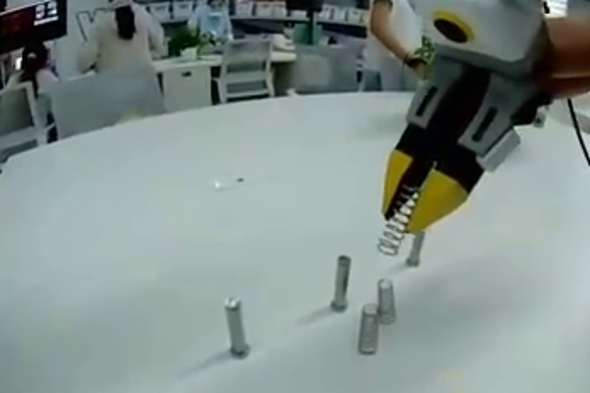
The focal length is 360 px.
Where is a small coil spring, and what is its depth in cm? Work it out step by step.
Position in the image: (405, 206)
Opposite edges: (385, 254), (412, 190)
Size in pixels = sqrt((412 - 385)**2 + (254 - 190)**2) = 69 px
Real size ~ 4.9 cm
Depth = focal length * real size / size in pixels = 360 * 4.9 / 69 = 25.6 cm
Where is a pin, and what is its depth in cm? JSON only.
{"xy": [235, 324], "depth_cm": 26.3}
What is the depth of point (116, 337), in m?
0.279
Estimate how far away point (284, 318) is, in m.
0.328
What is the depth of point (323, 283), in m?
0.376
